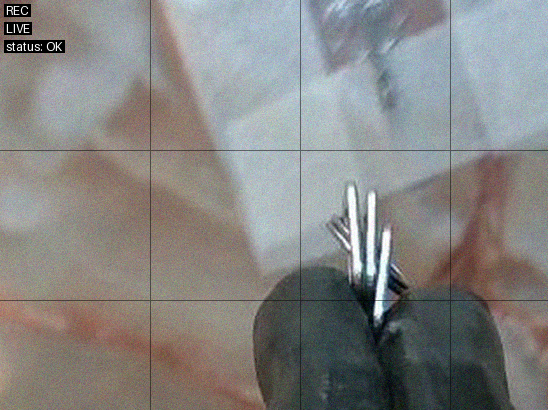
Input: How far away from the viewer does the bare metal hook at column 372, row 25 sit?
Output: 7.2 inches
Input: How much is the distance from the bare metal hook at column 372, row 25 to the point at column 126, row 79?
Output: 2.6 inches
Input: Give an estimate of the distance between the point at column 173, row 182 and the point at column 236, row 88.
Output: 1.2 inches
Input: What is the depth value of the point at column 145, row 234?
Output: 7.9 inches
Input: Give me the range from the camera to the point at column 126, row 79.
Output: 7.7 inches
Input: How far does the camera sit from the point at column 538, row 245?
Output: 7.4 inches
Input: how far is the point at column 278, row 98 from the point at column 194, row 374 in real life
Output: 3.3 inches
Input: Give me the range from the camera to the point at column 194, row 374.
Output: 8.2 inches
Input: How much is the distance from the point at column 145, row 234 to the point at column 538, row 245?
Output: 4.3 inches
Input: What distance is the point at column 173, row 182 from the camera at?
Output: 7.8 inches
